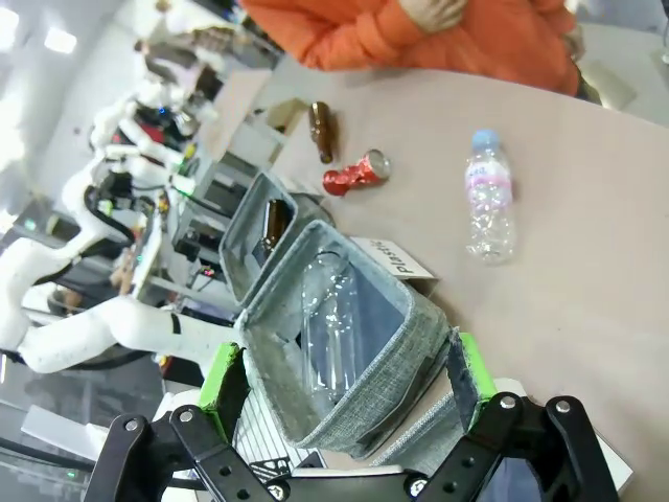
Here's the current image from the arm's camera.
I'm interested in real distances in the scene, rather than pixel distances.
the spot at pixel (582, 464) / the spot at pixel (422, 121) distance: 60 cm.
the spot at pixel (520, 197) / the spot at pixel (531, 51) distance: 34 cm.
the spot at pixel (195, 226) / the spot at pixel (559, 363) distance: 233 cm.
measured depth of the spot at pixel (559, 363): 31 cm.
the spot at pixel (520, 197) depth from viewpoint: 41 cm.
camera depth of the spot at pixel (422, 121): 60 cm.
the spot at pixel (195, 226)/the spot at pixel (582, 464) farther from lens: The spot at pixel (195, 226).
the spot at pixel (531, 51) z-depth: 54 cm.
